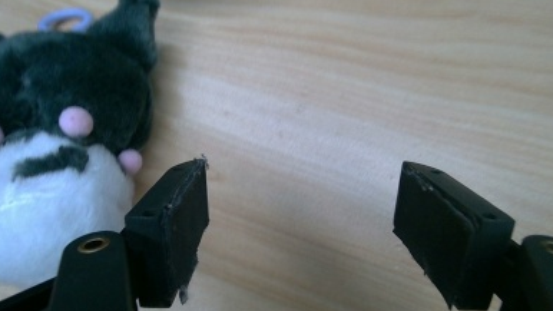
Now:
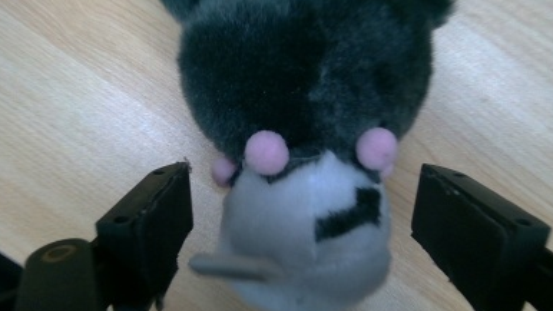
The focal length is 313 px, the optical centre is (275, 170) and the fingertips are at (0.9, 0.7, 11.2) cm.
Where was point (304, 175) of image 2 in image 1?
[13, 144]
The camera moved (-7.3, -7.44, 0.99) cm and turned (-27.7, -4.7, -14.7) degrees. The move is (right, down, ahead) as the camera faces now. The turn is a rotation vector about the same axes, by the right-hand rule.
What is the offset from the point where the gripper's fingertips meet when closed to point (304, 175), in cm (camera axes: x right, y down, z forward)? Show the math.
In image 1: (13, 144)
Lens distortion: small
With the camera's turn undone = (13, 144) rotated by (27.7, 4.7, 14.7) degrees = (38, -100)
Shift in y = -100 - 175 = -275 px
Pixels from centre = -100 - 170 = -270 px
Depth = (focal length * move down - pixels from centre * move ahead) / shift = (313 * (-7.44) - (-270) * 0.99) / (-275) = (-2328.72 - (-267.3)) / (-275) = -2061.42 / (-275) = 7.5 cm
Right of the camera = (x - centre x) * depth / focal length = (304 - 275) * 7.5 / 313 = 0.7 cm
Down from the camera = (y - centre y) * depth / focal length = (175 - 170) * 7.5 / 313 = 0.1 cm
Offset = (right, down, depth) - fingertips = (0.7, 0.1, 7.5) - (0.9, 0.7, 11.2) = (-0.2, -0.6, -3.7) cm
Would the fingertips close on that exact spot? maybe
